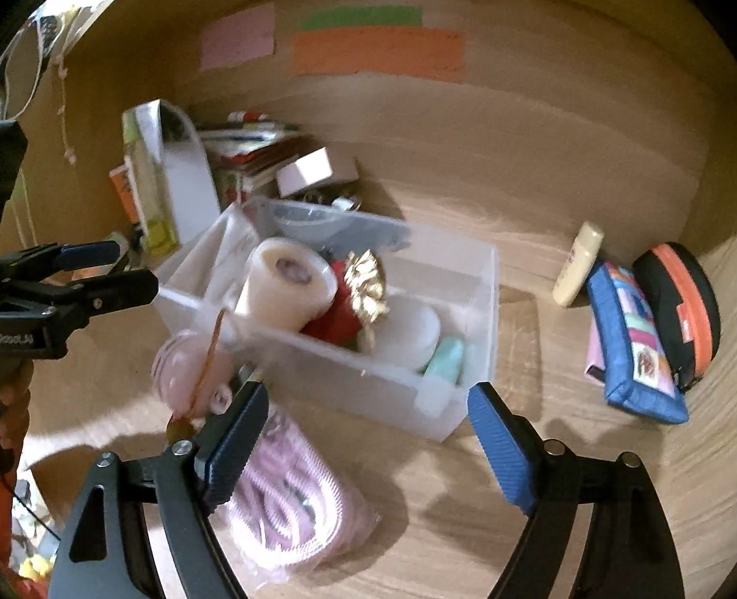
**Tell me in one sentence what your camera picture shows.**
It shows my open gripper in front of a clear bin of assorted items on a wooden surface, with pouches to the right and books behind.

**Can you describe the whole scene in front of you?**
A clear plastic bin holding a cream-colored roll, something red with a shiny gold bow and a few other items sits in a wooden nook. Books and papers are stacked behind it, two pouches and a small cream bottle are on the right, and a bag of pale pinkish cord lies in front. My dark gripper fingers reach in from the bottom, and another gripper is visible at the left edge.

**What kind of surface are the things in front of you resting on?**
A light wood-grain surface

**Between the spot at (394, 515) and the spot at (264, 375), what's closest to the camera?**
The spot at (394, 515).

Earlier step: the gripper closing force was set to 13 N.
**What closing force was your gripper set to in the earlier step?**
13 N

**I need to know: is the point at (185, 369) over 100 millimeters from the camera? (yes/no)**
Yes.

**How far are the point at (185, 369) and the point at (287, 283) from each other? A rough figure will do.**
88 millimeters.

**How far does the point at (287, 283) lie from the point of view of this shot? A rough figure will do.**
191 millimeters.

